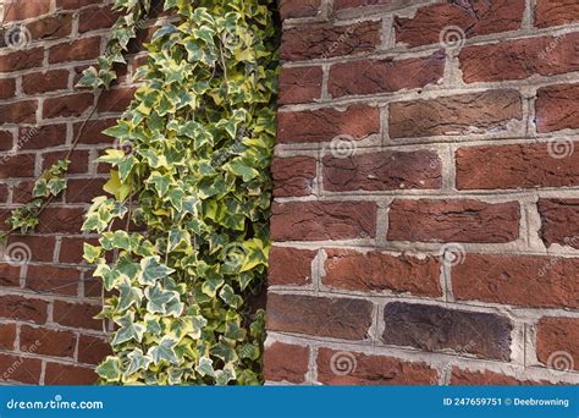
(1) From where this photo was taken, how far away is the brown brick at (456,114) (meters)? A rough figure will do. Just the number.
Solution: 1.37
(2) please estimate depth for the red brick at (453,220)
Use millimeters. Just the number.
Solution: 1358
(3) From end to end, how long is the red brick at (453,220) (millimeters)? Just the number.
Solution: 195
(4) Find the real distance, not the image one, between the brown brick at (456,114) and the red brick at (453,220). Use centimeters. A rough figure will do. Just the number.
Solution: 16
